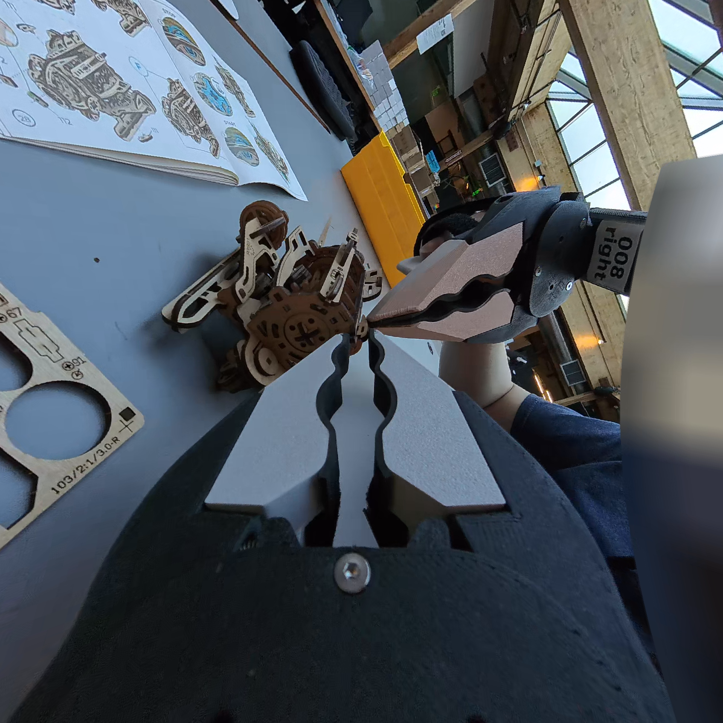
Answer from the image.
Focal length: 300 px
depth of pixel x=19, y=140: 12.1 cm
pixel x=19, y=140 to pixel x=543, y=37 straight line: 743.7 cm
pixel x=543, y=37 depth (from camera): 475.3 cm
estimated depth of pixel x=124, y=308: 13.4 cm
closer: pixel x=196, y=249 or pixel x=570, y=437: Pixel x=196, y=249
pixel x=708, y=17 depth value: 371.4 cm
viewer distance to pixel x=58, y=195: 12.7 cm
